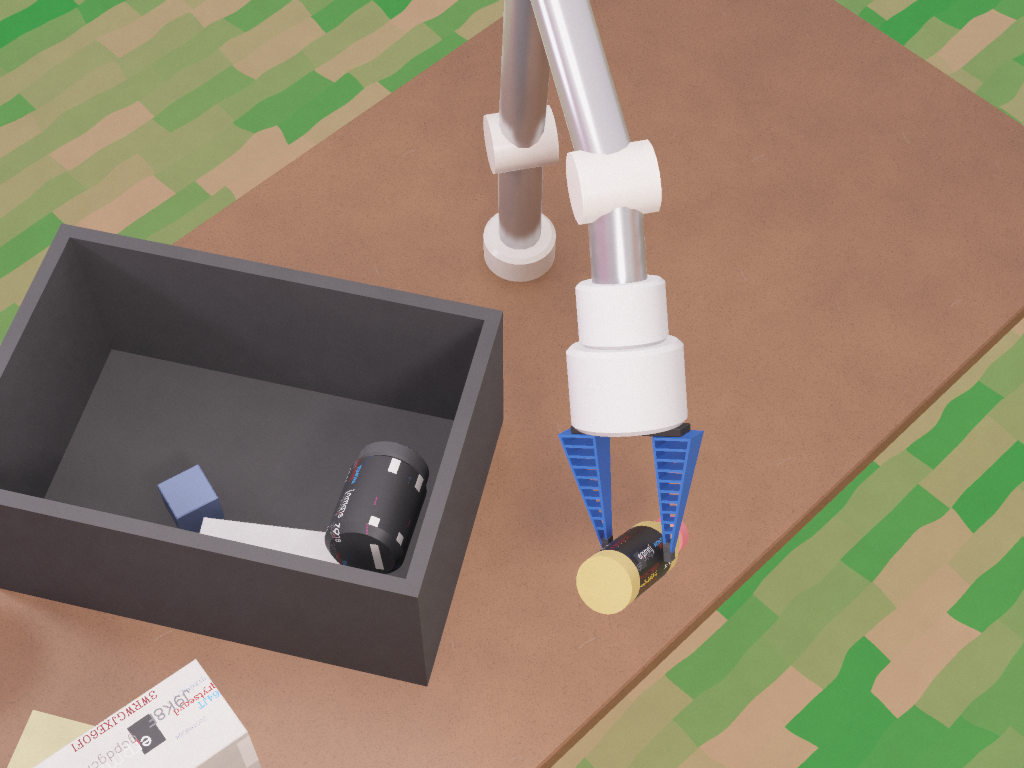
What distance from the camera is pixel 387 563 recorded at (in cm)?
124.7

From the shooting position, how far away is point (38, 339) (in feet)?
4.258

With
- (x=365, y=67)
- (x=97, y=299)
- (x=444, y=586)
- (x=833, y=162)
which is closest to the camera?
(x=444, y=586)

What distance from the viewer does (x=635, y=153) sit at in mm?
1103

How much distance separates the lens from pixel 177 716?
40.96 inches

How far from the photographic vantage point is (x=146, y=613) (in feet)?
4.261

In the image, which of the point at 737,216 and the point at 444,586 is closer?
the point at 444,586

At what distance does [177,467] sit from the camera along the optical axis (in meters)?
1.391

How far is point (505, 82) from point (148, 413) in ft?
1.447

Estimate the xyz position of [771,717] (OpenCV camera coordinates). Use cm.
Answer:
(34.3, 44.1, 209.9)

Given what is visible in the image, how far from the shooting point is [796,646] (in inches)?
84.76

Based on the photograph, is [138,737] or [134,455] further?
[134,455]

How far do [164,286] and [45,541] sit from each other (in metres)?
0.248

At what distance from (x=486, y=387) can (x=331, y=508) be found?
0.197 metres

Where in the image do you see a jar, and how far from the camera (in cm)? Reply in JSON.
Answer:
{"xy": [378, 508], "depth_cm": 123.7}

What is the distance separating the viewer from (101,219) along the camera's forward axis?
254.6cm

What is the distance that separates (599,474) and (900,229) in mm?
536

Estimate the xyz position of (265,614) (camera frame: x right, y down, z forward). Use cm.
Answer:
(-19.3, 18.0, 123.9)
